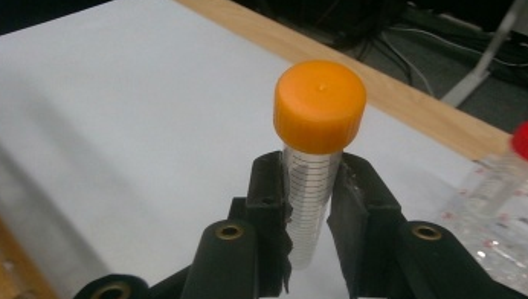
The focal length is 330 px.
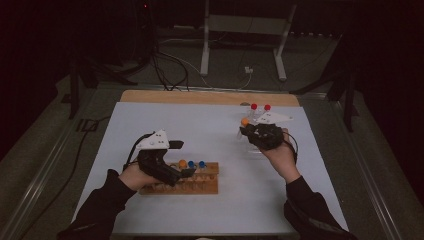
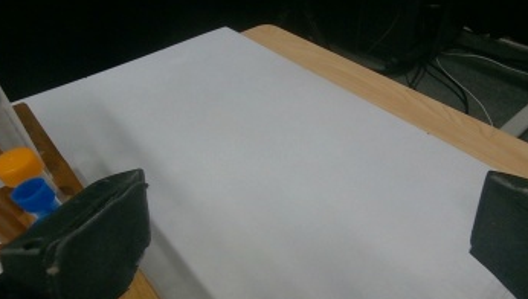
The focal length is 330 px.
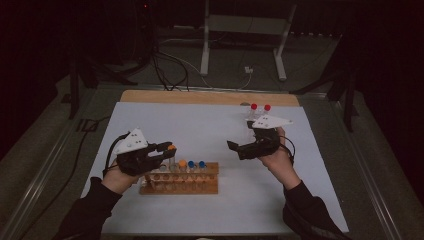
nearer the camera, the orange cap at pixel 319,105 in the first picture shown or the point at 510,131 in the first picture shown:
The orange cap at pixel 319,105 in the first picture shown.
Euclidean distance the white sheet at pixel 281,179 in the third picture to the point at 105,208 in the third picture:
0.27 meters.
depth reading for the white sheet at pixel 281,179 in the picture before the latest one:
0.33 meters.
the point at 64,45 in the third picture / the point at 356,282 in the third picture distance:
0.90 meters.
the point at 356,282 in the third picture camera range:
0.25 meters.
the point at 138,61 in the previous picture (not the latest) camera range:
0.52 meters.
